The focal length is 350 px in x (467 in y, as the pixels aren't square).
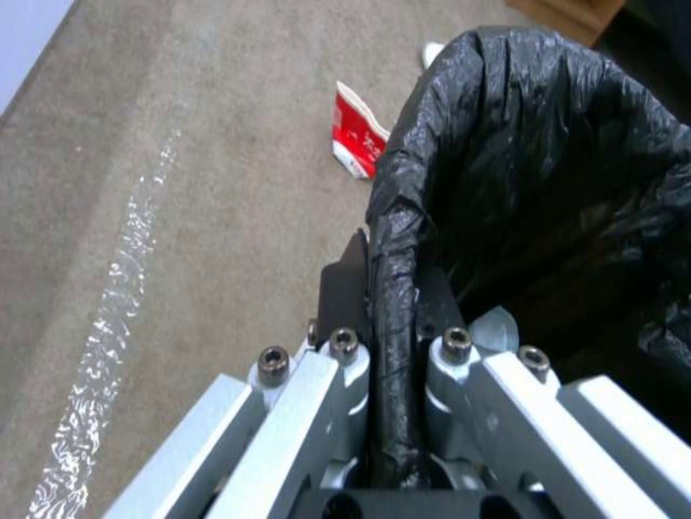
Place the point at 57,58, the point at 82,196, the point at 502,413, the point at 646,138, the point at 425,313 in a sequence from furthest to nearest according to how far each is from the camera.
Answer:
the point at 57,58
the point at 82,196
the point at 646,138
the point at 425,313
the point at 502,413

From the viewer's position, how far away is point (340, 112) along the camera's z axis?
66.6 centimetres

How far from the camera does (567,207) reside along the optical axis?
0.162 metres

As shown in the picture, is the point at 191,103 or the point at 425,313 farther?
the point at 191,103

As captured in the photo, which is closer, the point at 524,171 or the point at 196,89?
the point at 524,171

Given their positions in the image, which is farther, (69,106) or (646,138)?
(69,106)

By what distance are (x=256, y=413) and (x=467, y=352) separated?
51mm

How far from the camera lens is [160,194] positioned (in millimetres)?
544

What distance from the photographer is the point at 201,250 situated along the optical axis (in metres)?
0.529

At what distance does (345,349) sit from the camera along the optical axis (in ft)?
0.288

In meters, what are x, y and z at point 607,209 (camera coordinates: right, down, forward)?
(0.118, -0.016, 0.158)

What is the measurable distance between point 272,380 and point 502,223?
0.391 feet

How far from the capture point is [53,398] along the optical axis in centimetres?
40.2

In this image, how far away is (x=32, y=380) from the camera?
15.86 inches

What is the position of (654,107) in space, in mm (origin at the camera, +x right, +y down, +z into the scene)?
(126, -46, 144)

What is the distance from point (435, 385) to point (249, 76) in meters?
0.714

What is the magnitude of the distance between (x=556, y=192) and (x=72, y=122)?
25.93 inches

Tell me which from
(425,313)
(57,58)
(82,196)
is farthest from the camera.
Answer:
(57,58)

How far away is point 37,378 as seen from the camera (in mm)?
404

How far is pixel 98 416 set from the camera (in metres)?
0.410

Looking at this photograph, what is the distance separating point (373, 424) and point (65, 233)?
0.549 metres

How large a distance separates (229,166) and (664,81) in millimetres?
1807

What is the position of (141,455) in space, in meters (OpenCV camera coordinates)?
(-0.238, 0.173, 0.408)
